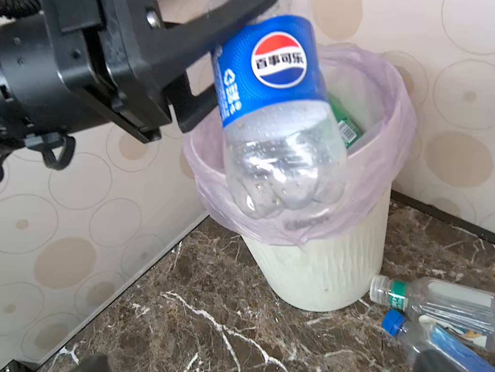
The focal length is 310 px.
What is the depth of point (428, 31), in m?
0.442
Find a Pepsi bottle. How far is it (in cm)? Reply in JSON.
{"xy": [285, 150], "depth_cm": 14.7}
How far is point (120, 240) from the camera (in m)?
0.669
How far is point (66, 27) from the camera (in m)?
0.124
